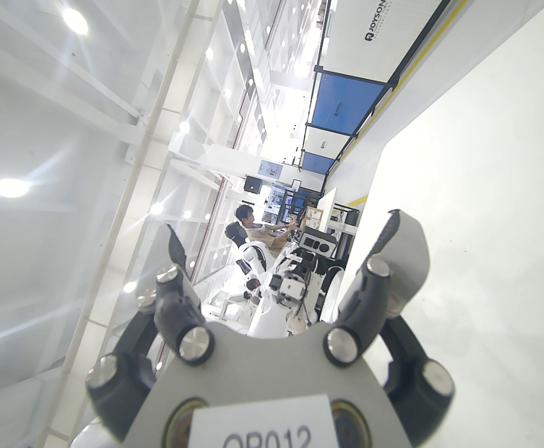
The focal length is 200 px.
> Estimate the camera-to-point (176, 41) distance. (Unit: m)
about 3.87m
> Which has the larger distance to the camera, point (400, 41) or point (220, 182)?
point (220, 182)
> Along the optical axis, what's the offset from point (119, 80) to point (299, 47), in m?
about 2.21m
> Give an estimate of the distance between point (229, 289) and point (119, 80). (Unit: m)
about 5.54m
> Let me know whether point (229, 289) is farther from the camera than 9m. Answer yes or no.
no
